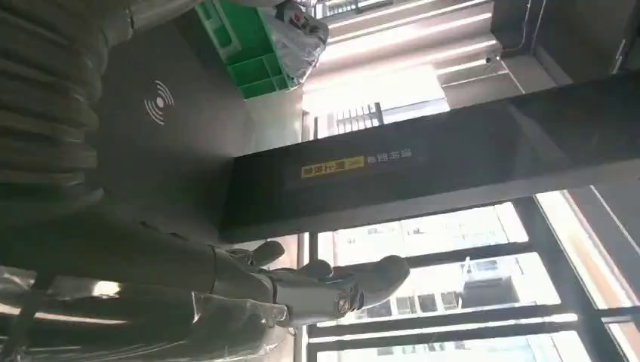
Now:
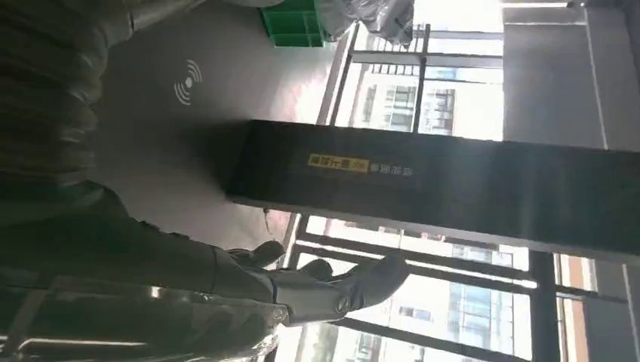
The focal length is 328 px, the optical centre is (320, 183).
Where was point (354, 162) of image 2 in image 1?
[349, 161]
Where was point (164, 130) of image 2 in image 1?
[142, 142]
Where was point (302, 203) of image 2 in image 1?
[305, 214]
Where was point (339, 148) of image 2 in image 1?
[329, 154]
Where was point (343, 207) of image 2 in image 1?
[348, 205]
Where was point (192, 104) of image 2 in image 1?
[169, 125]
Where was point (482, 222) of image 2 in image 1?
[499, 172]
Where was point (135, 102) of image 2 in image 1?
[106, 103]
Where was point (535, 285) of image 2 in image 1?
[574, 316]
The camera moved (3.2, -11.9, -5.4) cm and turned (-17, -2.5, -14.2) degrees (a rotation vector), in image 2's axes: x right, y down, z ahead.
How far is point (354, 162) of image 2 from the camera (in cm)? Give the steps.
Same point in image 1: (349, 161)
Lens distortion: small
With the camera's turn undone = (349, 161) rotated by (17, 2.5, 14.2) degrees = (383, 69)
Shift in y = 69 - 162 = -93 px
Pixels from centre = 69 - 183 = -114 px
Depth = (focal length * move down - pixels from centre * move ahead) / shift = (328 * (-11.9) - (-114) * (-5.4)) / (-93) = (-3903.2 - 615.6) / (-93) = -4518.8 / (-93) = 48.6 cm
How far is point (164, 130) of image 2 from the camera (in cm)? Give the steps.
Same point in image 1: (142, 142)
Lens distortion: small
With the camera's turn undone = (142, 142) rotated by (17, 2.5, 14.2) degrees = (172, -7)
Shift in y = -7 - 130 = -137 px
Pixels from centre = -7 - 183 = -190 px
Depth = (focal length * move down - pixels from centre * move ahead) / shift = (328 * (-11.9) - (-190) * (-5.4)) / (-137) = (-3903.2 - 1026) / (-137) = -4929.2 / (-137) = 36.0 cm
